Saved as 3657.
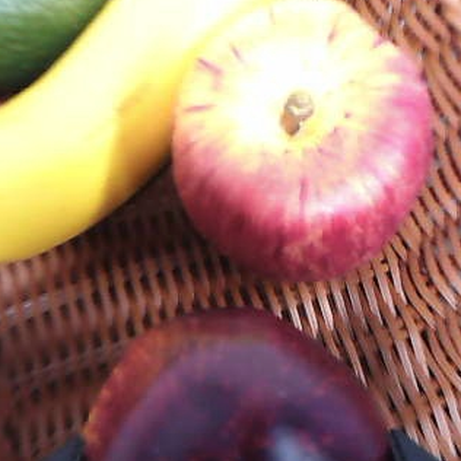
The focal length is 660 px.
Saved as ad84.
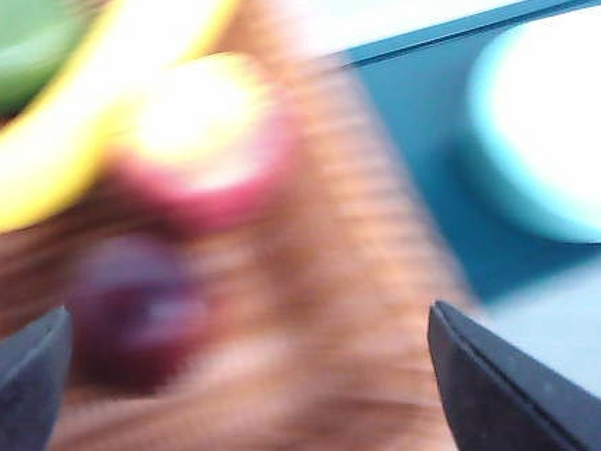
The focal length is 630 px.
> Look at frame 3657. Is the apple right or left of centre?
right
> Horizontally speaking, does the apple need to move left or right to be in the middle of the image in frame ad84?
right
